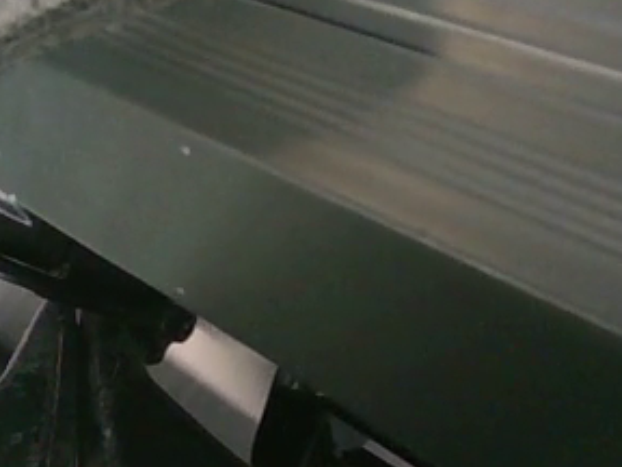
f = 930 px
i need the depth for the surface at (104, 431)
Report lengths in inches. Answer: The surface at (104, 431) sits about 3.5 inches away.
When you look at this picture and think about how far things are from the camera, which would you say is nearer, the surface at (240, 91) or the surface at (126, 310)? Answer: The closer one is the surface at (240, 91).
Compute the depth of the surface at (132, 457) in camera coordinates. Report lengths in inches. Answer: It's 3.3 inches away.
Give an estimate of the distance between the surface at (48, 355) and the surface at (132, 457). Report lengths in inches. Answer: Just about 1.3 inches.
